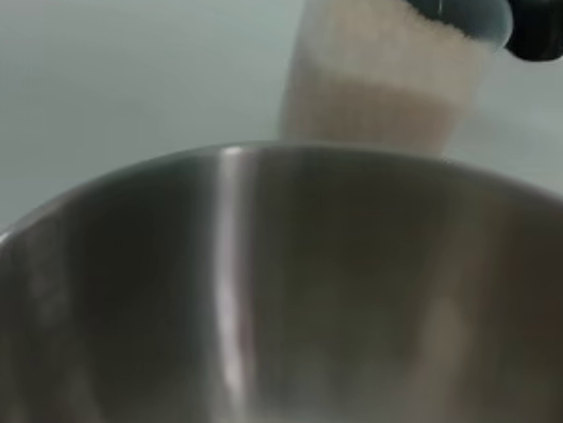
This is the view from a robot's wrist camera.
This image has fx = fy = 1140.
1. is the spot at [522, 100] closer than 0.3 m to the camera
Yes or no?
No
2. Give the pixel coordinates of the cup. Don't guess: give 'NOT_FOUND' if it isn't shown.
[386, 72]
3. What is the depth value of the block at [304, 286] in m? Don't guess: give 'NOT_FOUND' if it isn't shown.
NOT_FOUND
